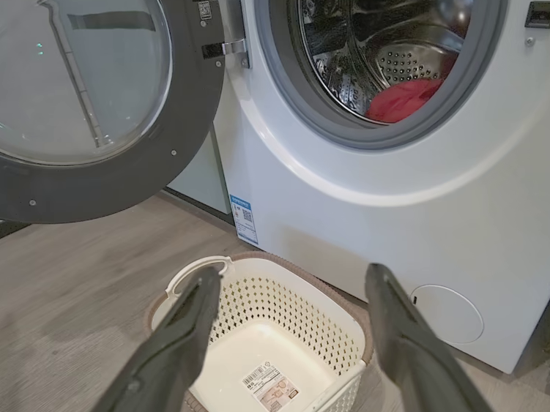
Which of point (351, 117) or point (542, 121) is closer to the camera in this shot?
point (542, 121)

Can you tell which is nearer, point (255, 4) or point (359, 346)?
point (359, 346)

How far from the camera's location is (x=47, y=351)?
2.142ft

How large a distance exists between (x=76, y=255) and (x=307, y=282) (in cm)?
66.6

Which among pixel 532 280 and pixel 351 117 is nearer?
pixel 532 280

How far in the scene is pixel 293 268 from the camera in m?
0.563

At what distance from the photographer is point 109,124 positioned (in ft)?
1.669

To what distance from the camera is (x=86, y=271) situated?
2.802 feet

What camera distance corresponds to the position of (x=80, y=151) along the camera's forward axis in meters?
0.495

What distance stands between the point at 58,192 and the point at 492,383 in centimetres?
69.3

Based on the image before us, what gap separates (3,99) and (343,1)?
63.1cm

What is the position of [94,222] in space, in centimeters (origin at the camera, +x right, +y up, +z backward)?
(-52.3, -5.1, -104.7)

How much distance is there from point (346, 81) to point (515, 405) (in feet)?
2.116

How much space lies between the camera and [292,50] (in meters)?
0.564

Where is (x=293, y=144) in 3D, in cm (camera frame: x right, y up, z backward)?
(3.1, 10.2, -60.3)

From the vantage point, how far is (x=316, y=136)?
0.564 metres

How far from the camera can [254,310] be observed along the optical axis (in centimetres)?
64.1
